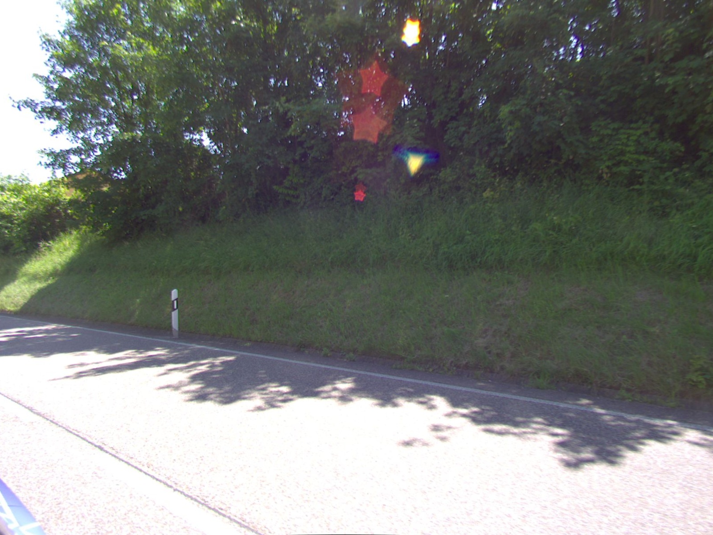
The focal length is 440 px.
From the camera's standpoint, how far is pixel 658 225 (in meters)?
7.22

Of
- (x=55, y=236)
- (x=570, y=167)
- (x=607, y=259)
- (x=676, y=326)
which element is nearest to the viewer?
(x=676, y=326)

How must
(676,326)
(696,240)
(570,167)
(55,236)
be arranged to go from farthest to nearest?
(55,236) > (570,167) > (696,240) > (676,326)

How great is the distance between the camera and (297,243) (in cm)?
1183

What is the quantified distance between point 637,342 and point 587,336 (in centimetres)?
56

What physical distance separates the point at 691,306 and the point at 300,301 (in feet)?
22.4

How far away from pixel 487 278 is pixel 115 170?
673 inches

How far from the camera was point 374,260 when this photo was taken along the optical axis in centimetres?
953

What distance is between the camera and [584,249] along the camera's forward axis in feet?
24.6

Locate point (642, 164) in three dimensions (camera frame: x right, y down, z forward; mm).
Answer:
(5220, -1833, 8243)

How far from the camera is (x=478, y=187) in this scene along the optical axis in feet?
33.8

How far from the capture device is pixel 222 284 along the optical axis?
12.1m

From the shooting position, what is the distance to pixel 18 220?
2294 cm

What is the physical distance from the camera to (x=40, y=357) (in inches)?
308

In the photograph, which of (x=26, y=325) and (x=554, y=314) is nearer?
(x=554, y=314)

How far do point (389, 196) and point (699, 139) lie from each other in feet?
22.1

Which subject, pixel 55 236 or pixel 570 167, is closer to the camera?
pixel 570 167

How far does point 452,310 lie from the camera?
7497 mm

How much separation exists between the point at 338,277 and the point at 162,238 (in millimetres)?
10557

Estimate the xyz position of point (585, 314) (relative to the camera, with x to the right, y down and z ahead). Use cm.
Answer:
(325, 65, 640)

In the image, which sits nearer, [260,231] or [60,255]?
[260,231]

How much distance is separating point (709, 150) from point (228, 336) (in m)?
10.6

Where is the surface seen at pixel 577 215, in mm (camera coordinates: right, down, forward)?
(3886, -884, 7898)
